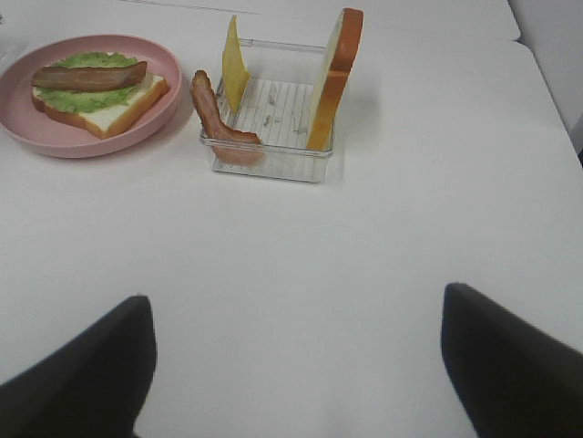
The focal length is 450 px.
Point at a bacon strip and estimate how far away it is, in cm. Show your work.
Location: (61, 78)
Opposite edges: (32, 81), (143, 75)
Apparent size = √((143 − 32)² + (81 − 75)²) = 111 px
Actual size ≈ 12.2 cm
Distance from the camera = focal length × actual size / apparent size = 450 × 12.2 / 111 = 49.5 cm
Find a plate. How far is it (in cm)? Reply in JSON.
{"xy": [49, 137], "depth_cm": 49.6}
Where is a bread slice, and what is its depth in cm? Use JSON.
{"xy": [342, 43], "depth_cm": 41.7}
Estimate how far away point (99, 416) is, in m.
0.088
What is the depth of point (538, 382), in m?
0.079
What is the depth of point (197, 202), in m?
0.453
